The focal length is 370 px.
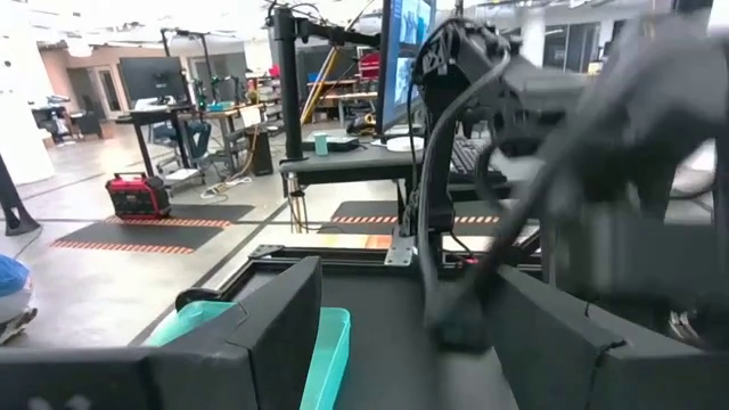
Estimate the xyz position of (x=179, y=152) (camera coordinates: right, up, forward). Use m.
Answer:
(-2.147, 0.641, 4.182)

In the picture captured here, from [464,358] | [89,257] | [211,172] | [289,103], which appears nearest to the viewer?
[464,358]

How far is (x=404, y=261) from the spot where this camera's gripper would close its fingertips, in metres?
0.615

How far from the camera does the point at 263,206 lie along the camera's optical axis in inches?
138.98

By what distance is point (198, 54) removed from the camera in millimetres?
4812

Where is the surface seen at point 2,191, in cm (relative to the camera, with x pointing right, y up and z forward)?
(-316.4, 14.2, 316.9)

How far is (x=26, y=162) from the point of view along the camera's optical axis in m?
4.223

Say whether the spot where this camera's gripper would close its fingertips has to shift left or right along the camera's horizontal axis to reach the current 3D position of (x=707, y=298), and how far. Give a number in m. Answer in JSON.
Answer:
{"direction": "right", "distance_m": 0.118}

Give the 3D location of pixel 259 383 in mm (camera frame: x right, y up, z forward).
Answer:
(-18, -29, 61)

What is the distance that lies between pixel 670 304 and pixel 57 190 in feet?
18.851

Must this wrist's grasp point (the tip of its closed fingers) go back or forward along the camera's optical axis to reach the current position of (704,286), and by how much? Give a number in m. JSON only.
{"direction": "forward", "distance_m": 0.029}

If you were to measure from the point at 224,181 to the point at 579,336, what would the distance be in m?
4.580

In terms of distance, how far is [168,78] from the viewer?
12.340 ft

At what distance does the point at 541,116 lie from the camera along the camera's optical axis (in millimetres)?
258

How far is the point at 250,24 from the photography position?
4.832 meters

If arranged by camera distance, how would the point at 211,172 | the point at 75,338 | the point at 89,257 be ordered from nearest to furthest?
the point at 75,338 → the point at 89,257 → the point at 211,172

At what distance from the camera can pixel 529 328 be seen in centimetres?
7.8

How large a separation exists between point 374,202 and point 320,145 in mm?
2200

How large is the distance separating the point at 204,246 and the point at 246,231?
0.347m

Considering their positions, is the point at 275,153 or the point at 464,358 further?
the point at 275,153

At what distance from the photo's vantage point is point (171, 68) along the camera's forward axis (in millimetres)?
3780

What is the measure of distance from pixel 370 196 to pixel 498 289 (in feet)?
10.884

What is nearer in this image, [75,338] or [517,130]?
[517,130]

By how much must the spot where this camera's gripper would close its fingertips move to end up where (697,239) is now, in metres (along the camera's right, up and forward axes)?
(0.118, 0.007, 0.032)

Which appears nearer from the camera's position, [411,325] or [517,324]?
[517,324]

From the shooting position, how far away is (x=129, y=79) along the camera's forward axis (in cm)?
354.2

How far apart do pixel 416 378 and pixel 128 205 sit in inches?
145.73
